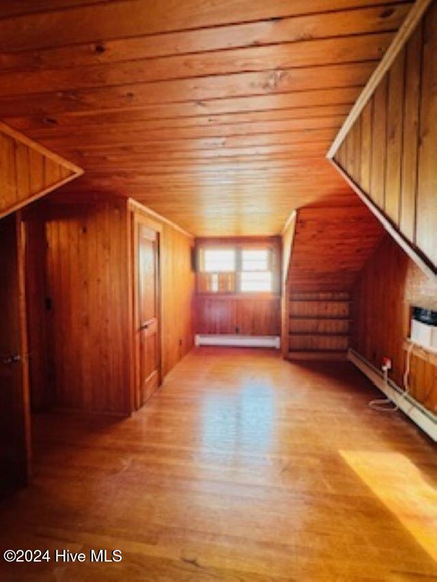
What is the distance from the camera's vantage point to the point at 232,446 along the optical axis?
98.7 inches

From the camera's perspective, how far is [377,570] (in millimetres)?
1453

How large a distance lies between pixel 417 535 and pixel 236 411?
173 centimetres

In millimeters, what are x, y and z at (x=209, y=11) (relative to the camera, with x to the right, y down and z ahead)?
(-27, -813, 914)

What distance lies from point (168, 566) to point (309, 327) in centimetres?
416

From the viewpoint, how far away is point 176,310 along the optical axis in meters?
4.80

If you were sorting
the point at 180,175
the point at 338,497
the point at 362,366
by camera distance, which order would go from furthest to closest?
the point at 362,366, the point at 180,175, the point at 338,497

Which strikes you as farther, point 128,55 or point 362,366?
point 362,366

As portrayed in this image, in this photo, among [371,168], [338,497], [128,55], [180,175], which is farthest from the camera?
[180,175]

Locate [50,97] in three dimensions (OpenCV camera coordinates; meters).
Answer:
(-0.71, -0.82, 1.33)

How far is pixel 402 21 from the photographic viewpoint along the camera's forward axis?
0.94 meters

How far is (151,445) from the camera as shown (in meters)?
2.53

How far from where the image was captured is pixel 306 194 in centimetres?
279

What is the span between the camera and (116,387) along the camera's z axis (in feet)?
10.2

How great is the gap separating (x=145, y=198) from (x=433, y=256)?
253 cm

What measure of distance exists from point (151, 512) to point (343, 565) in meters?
1.03

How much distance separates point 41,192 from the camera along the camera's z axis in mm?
1884

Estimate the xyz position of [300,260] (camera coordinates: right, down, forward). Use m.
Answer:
(1.16, -0.42, 4.41)

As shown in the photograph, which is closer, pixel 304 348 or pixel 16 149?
pixel 16 149

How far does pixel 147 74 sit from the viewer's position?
117 cm

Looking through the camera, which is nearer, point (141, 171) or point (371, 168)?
point (371, 168)

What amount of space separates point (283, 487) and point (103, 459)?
132 centimetres

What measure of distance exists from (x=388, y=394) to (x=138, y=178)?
11.1 ft
